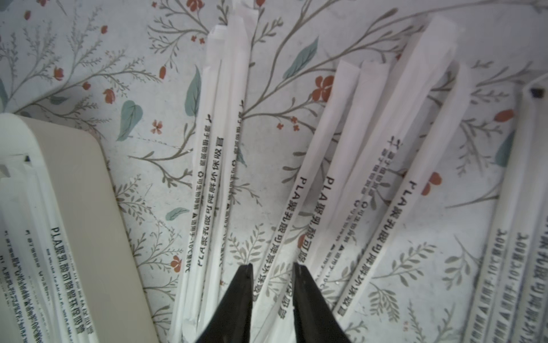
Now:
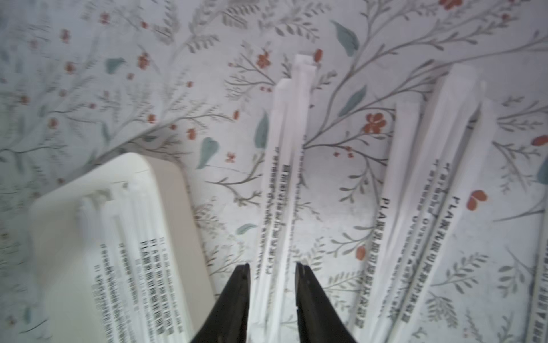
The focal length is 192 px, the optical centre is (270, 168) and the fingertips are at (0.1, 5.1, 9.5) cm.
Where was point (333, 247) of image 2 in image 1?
[273, 235]
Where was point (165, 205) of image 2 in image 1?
[53, 185]
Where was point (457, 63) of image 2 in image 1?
[429, 15]
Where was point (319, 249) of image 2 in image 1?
[258, 237]
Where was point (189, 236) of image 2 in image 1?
[112, 221]
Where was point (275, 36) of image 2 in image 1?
out of view
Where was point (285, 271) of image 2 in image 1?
[219, 262]
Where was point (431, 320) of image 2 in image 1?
[373, 314]
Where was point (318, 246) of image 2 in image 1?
[257, 234]
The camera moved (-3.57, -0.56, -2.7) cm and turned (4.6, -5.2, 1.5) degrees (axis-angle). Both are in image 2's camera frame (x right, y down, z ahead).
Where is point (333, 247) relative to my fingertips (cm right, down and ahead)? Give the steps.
Same point in image 1: (273, 235)
Lens distortion: small
With the camera's turn undone = (273, 235) rotated by (-4.6, 5.2, -1.5) degrees = (293, 253)
Shift in x = 293 − 333 = -40 px
Pixels from centre = 293 − 270 = 23 px
Depth = (focal length × move right − pixels from centre × move ahead) / shift = (192 × (-3.57) − 23 × (-2.7)) / (-40) = (-685.44 − (-62.1)) / (-40) = -623.34 / (-40) = 15.6 cm
Right of the camera ≈ 5.1 cm
Down from the camera ≈ 6.0 cm
From the fingertips = (right, down, depth) − fingertips = (5.1, 6.0, 15.6) − (0.1, 5.1, 9.5) = (5.0, 0.9, 6.1) cm
Between the fingers? no
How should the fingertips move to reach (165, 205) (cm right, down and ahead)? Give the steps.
Same point in image 1: (53, 185)
Lens distortion: small
With the camera's turn undone = (53, 185) rotated by (-4.6, 5.2, -1.5) degrees = (88, 203)
Shift in x = 88 − 165 = -77 px
Pixels from centre = 88 − 270 = -182 px
Depth = (focal length × move right − pixels from centre × move ahead) / shift = (192 × (-3.57) − (-182) × (-2.7)) / (-77) = (-685.44 − 491.4) / (-77) = -1176.84 / (-77) = 15.3 cm
Right of the camera ≈ -8.4 cm
Down from the camera ≈ 2.7 cm
From the fingertips = (right, down, depth) − fingertips = (-8.4, 2.7, 15.3) − (0.1, 5.1, 9.5) = (-8.5, -2.4, 5.8) cm
Between the fingers? no
